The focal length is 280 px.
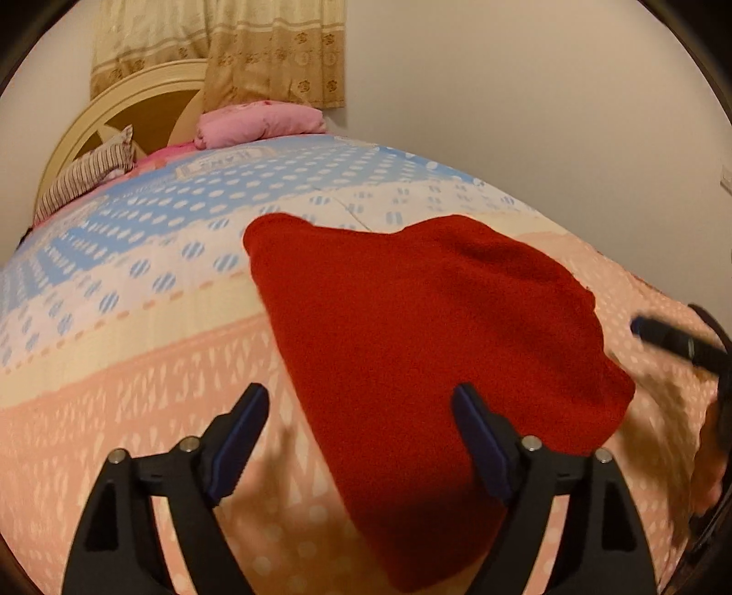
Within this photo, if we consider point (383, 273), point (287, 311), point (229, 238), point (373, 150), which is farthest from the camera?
point (373, 150)

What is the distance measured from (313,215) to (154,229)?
0.255 meters

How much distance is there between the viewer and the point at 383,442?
0.111m

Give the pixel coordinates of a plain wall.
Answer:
[526, 92]

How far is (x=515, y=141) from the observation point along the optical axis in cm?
104.4

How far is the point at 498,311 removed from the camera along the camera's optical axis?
157mm

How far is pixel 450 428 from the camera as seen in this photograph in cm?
11.3

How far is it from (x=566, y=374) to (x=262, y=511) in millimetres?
178

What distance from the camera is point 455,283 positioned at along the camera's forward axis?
6.96 inches

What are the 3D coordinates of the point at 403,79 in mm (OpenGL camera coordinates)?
(304, 1559, -1370)

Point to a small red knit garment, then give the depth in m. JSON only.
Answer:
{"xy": [426, 348], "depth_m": 0.144}

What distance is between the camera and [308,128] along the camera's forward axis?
3.229ft

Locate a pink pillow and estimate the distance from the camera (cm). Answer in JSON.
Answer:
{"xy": [261, 124], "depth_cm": 87.4}

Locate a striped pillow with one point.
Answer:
[87, 176]

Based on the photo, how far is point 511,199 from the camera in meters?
0.504

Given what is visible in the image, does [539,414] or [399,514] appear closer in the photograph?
[399,514]

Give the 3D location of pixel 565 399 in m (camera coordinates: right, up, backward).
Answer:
(0.113, -0.047, -0.116)

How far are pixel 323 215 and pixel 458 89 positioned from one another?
152.5 centimetres

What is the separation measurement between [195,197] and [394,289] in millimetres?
448

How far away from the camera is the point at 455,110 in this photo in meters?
1.229

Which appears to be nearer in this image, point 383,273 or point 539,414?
point 539,414
